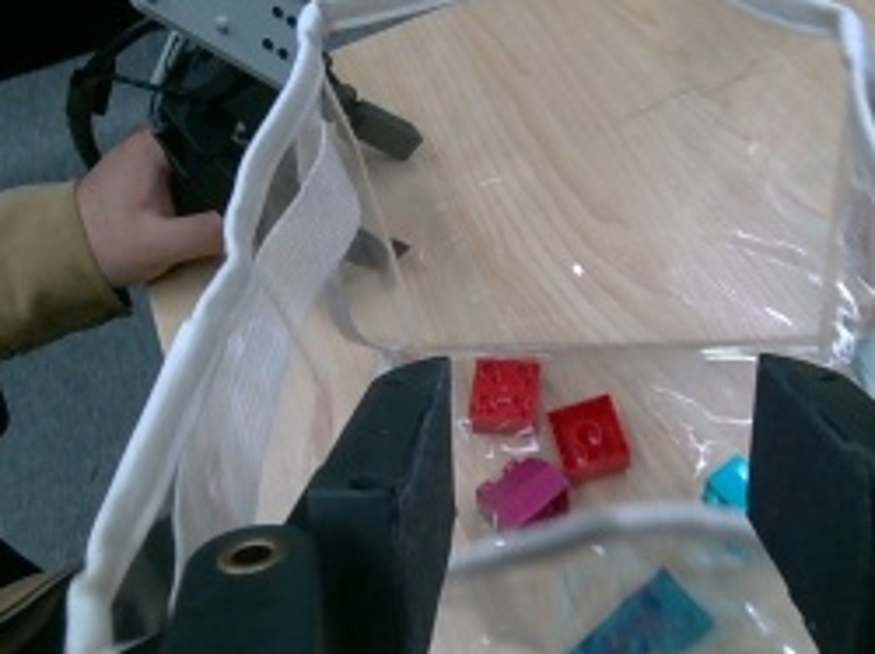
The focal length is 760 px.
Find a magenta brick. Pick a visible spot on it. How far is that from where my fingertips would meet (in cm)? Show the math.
Where the fingertips would meet: at (601, 404), depth ≈ 11.2 cm
Magenta brick: at (526, 487), depth ≈ 32.3 cm
Ahead = object depth - fingertip depth = 32.3 - 11.2 = 21.1 cm
Right of the fingertips ≈ -1.5 cm
Down from the fingertips ≈ 4.8 cm
Straight-line distance = √(ahead² + right² + down²) = √(21.1² + (-1.5)² + 4.8²) = 21.7 cm
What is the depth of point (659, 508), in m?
0.34
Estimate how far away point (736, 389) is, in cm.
36.9
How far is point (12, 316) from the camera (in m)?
0.39
